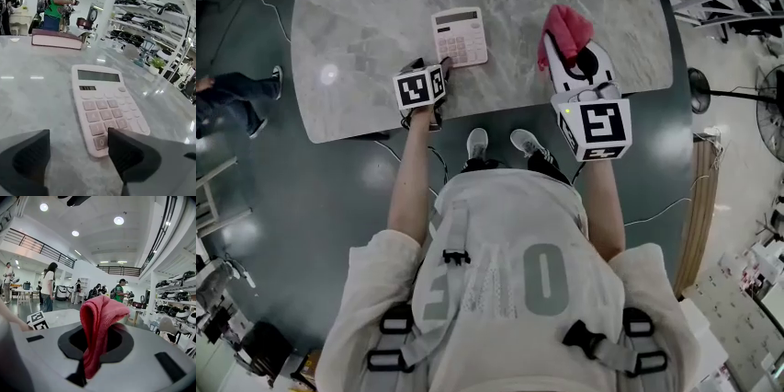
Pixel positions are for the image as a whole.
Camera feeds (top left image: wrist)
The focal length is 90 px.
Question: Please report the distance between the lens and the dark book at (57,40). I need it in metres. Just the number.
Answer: 0.313

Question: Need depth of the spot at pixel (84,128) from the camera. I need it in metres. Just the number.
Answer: 0.116

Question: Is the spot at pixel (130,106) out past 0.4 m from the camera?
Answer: no

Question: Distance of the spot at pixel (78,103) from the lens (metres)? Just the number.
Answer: 0.134

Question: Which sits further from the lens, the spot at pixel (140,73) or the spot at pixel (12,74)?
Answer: spot at pixel (140,73)

